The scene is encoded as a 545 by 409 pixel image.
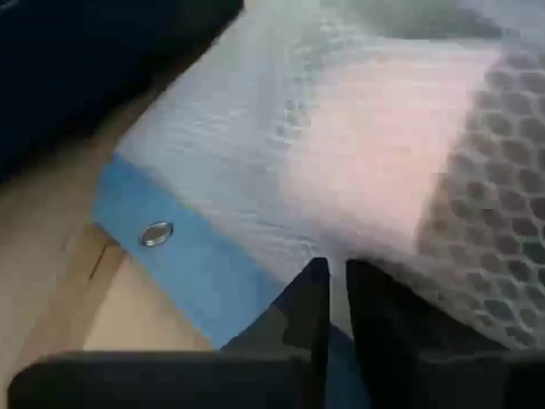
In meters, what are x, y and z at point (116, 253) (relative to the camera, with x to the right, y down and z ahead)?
(-0.063, 0.020, 0.155)

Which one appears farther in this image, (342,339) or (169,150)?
(169,150)

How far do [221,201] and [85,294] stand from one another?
0.063 metres

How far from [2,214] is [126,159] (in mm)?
65

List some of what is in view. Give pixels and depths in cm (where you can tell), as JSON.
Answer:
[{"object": "silver snap", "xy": [157, 234], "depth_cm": 14.5}, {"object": "pouch", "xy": [394, 148]}]

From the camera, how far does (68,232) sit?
166mm

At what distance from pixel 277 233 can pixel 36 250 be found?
0.355ft

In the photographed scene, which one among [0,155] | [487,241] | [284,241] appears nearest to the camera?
[487,241]

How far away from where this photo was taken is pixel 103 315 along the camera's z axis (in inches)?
5.42

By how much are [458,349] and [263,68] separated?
12.5 centimetres

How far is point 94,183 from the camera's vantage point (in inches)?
7.24

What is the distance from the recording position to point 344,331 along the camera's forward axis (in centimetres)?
9.9

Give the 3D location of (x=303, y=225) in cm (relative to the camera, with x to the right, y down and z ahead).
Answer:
(1.0, 0.7, 11.8)

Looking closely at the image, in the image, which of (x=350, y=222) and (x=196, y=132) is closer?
(x=350, y=222)

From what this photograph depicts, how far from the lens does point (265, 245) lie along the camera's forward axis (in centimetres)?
12.6

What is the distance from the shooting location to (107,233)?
0.530 feet

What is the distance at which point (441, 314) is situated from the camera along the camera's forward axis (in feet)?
0.222

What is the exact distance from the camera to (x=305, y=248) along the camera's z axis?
11.8cm
